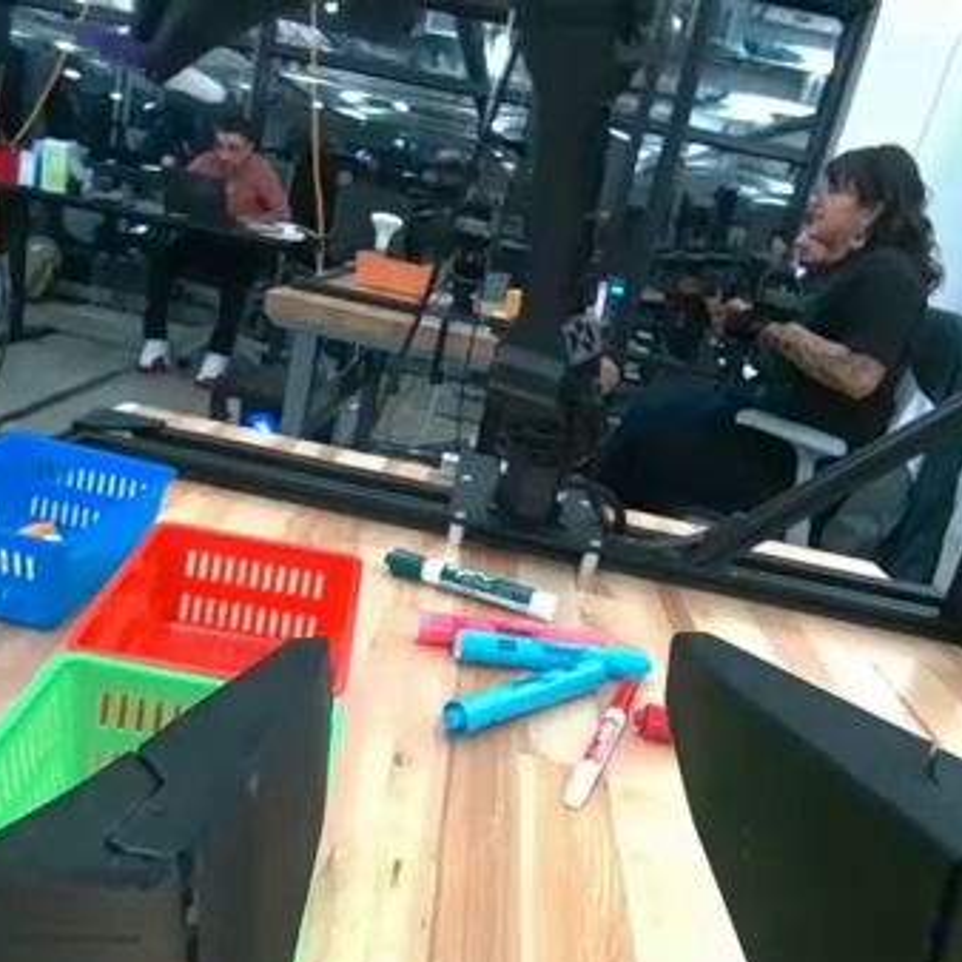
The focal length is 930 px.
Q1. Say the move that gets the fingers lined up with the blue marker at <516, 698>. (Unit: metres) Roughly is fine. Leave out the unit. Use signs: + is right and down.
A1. (+0.04, +0.20)

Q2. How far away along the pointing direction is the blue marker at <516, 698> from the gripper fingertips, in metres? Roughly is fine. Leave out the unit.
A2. 0.33

